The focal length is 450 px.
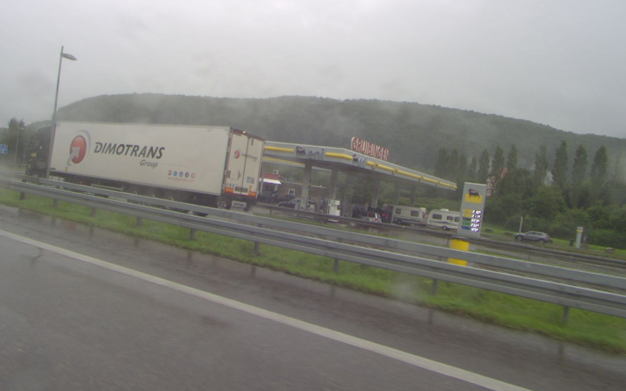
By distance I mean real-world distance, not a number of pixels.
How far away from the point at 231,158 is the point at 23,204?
26.5ft

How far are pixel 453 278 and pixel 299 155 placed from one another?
29.1 meters

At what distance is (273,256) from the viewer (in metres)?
10.1

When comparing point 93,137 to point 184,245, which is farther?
point 93,137

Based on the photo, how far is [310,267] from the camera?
9023mm

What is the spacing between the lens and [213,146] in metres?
19.7

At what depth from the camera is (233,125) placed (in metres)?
19.4

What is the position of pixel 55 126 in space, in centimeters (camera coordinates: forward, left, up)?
(2584, 1522, 392)

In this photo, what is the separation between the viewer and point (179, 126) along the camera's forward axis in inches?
822

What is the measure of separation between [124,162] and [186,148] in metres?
4.41

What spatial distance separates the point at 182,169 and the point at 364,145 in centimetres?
2186

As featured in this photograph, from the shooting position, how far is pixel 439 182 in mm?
57386

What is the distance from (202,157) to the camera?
65.3ft

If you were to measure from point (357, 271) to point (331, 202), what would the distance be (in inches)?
1088

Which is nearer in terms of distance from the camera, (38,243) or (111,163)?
(38,243)

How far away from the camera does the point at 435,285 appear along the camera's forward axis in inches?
327

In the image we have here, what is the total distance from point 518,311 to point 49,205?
13.7 m

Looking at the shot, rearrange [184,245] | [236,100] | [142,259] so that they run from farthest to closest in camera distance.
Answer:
[236,100], [184,245], [142,259]

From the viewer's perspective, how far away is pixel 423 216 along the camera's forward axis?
183 feet

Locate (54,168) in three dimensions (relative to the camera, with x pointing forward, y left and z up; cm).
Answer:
(2568, 1520, 154)

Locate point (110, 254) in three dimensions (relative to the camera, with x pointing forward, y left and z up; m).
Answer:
(7.95, 3.66, -1.03)

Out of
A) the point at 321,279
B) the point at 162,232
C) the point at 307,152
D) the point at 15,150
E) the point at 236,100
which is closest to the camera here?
the point at 321,279

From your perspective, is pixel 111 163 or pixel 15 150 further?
pixel 15 150
